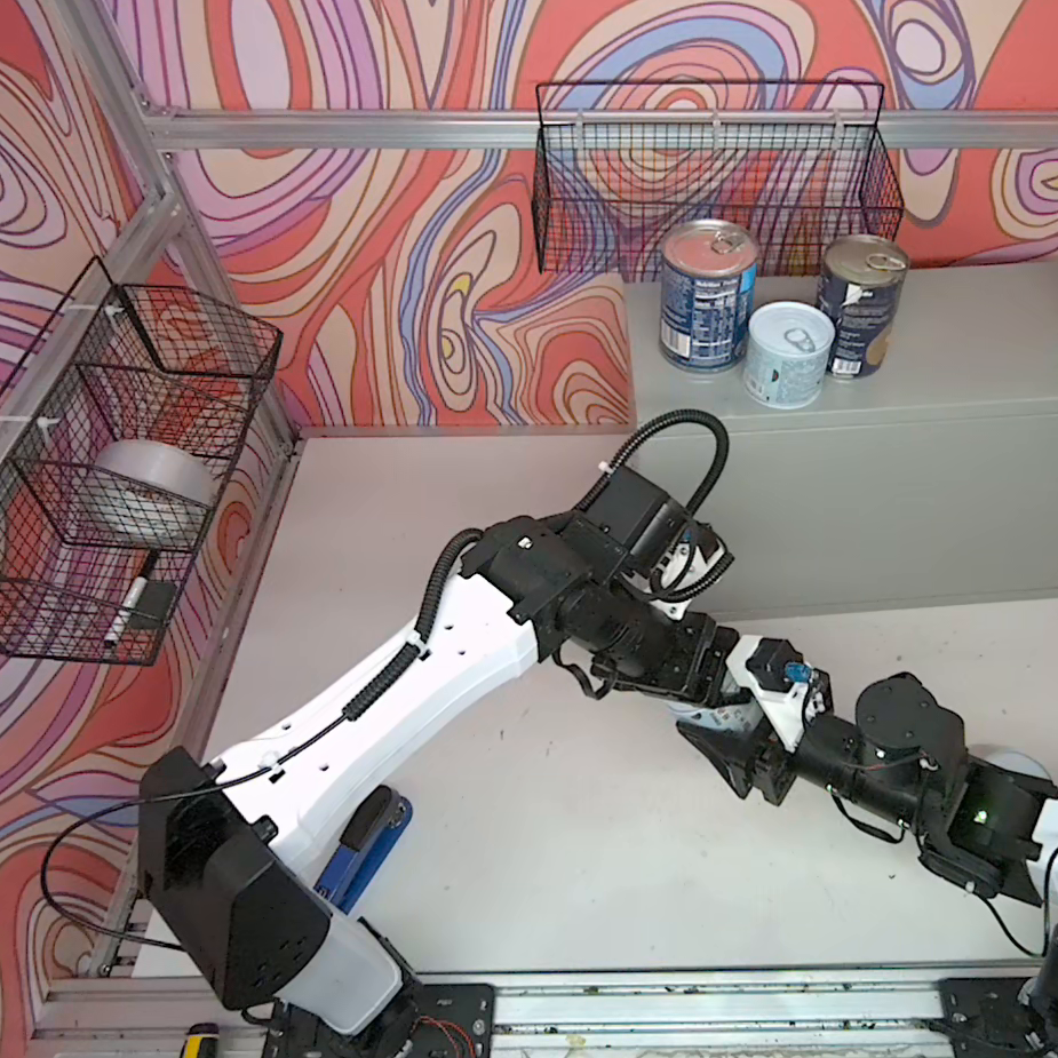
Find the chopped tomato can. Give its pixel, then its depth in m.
(862, 276), 0.731 m
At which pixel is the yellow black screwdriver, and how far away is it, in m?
(197, 1057), 0.706 m
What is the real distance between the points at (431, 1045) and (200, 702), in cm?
50.1
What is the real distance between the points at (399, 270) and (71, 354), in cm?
41.7
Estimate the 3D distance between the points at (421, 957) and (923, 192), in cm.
101.5
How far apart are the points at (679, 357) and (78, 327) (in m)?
0.567
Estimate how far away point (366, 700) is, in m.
0.454
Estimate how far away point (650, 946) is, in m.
0.793
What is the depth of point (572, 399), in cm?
124.4
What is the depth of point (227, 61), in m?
0.880
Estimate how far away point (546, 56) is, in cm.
89.5
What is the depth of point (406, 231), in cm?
104.6
